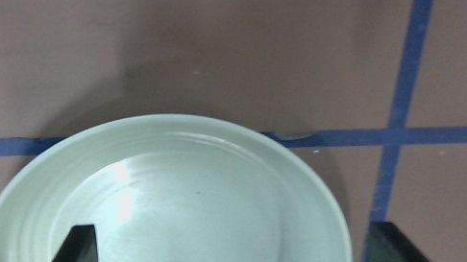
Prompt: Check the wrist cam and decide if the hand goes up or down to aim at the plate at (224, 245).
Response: Down.

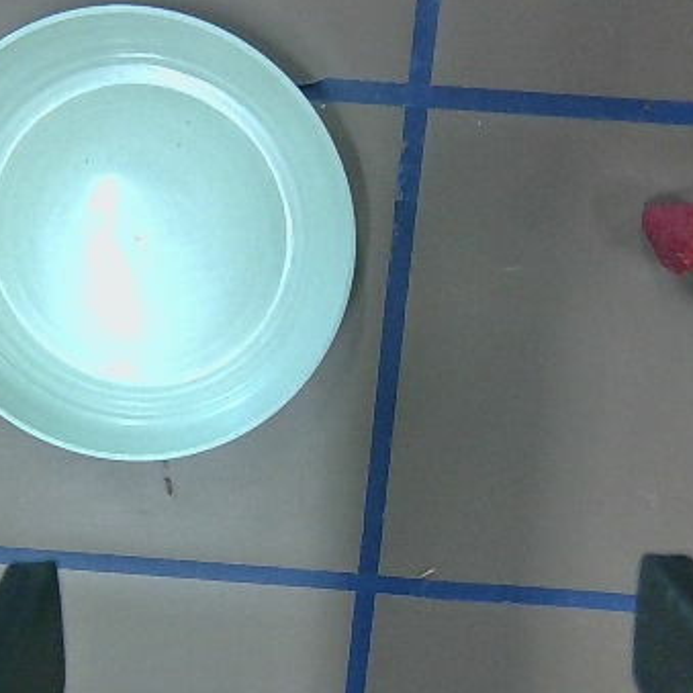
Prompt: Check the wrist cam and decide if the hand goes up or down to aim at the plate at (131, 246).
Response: Up.

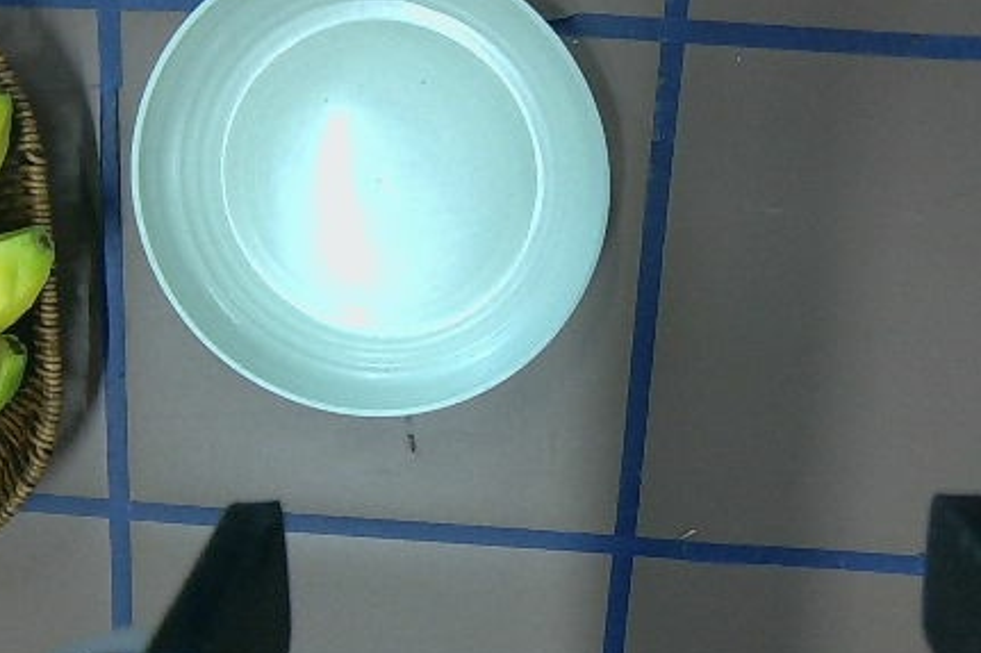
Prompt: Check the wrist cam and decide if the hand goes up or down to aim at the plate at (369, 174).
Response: Up.

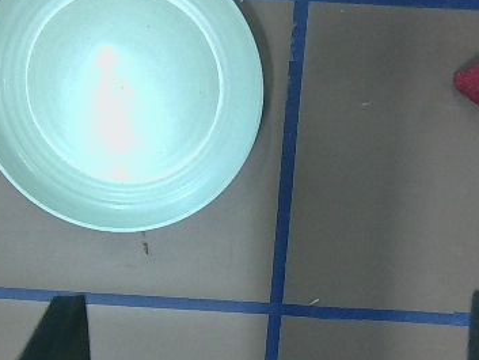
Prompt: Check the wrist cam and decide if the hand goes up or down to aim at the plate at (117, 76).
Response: Up.

